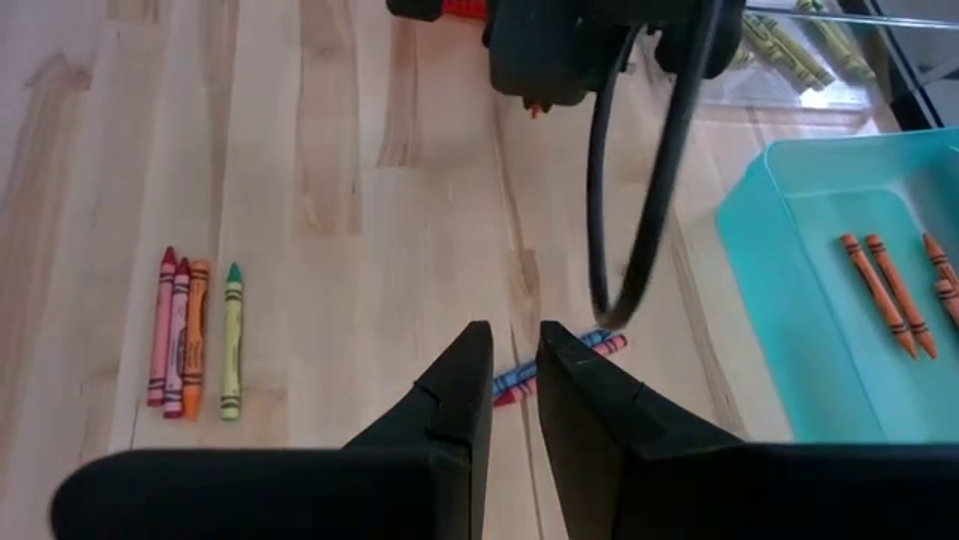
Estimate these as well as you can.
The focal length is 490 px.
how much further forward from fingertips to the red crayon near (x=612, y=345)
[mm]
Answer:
Approx. 172 millimetres
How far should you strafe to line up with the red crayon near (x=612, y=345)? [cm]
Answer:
7.5 centimetres to the right
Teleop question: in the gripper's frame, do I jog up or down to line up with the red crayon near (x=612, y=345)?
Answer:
Down
